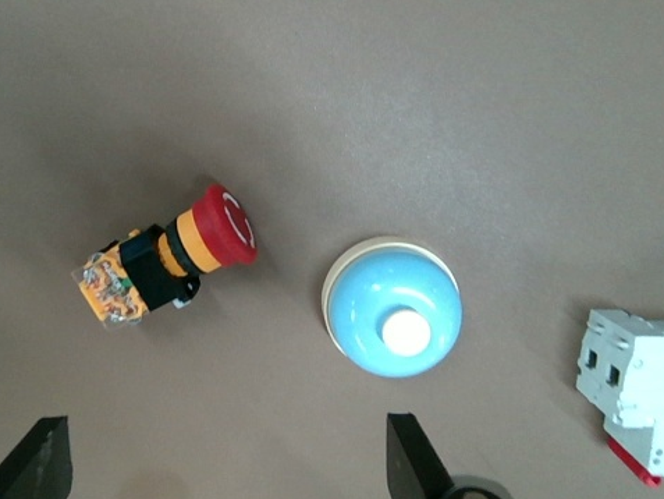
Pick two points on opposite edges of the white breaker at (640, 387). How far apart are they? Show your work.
True span: about 6.7 cm
Edge pixels: (640, 317), (640, 464)
Span in pixels = 464 - 317 = 147 px
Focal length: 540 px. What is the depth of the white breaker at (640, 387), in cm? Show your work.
Depth = focal length * true span / span in pixels = 540 * 6.7 / 147 = 24.6 cm
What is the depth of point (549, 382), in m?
0.269
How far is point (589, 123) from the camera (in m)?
0.244
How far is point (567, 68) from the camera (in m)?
0.239
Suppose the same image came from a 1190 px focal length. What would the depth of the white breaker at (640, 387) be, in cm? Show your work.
Depth = focal length * true span / span in pixels = 1190 * 6.7 / 147 = 54.2 cm
